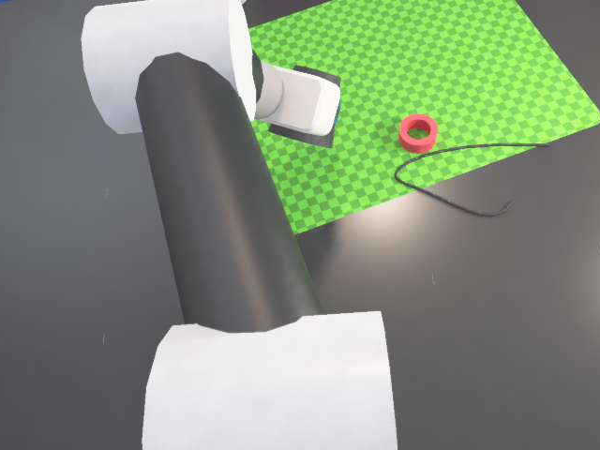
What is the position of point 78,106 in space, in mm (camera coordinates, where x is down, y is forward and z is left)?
(-178, 782, 332)

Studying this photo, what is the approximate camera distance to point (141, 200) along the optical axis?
0.70 m

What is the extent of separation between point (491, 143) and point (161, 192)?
0.49m

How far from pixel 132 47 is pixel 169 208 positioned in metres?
0.13

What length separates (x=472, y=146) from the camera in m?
0.67

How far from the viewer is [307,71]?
592 mm

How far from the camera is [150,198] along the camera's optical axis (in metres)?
0.70

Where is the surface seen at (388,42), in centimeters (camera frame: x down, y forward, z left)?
(-27.0, 76.3, -13.1)

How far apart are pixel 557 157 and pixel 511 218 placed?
0.355ft

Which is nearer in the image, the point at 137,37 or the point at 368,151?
the point at 137,37

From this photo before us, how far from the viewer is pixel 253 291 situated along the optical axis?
25.5 cm

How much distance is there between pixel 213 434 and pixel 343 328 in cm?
7.2

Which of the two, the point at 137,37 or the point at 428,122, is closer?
the point at 137,37

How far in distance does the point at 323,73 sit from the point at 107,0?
49.3 centimetres

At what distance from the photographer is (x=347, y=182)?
672 mm

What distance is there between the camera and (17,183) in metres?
0.73

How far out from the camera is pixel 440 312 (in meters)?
0.59

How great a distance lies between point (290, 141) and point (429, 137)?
18.7 cm

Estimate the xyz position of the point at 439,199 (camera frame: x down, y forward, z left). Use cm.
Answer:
(-3.2, 64.4, -17.5)

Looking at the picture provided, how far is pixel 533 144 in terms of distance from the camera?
0.66m
